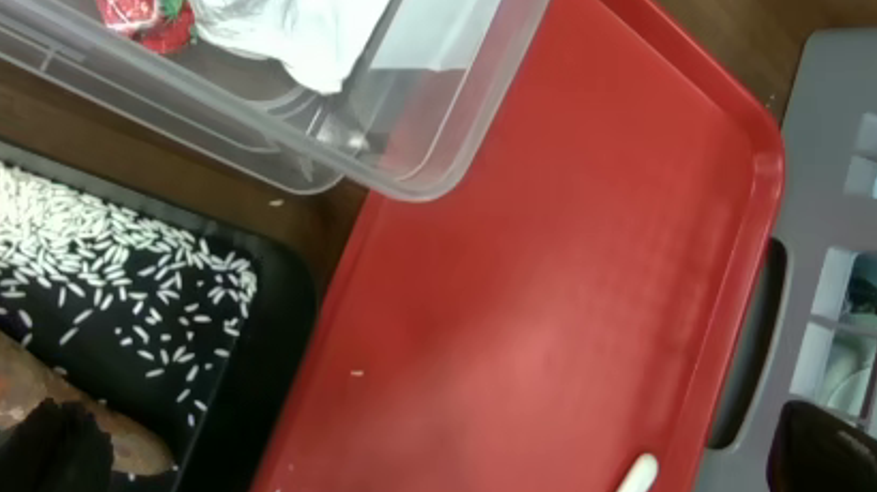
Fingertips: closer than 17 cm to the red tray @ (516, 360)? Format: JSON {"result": false}
